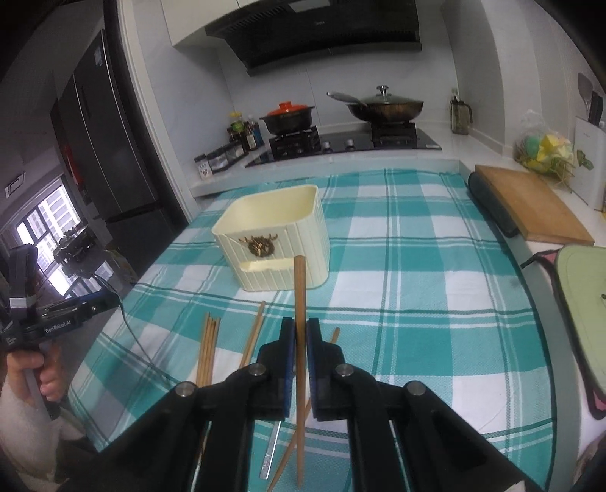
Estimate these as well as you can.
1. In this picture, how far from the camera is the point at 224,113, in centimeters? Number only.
104
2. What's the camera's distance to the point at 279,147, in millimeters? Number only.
902
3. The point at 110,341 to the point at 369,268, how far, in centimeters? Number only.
56
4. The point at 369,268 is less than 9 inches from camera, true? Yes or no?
no
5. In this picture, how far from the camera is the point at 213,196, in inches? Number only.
35
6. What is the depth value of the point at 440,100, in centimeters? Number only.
79
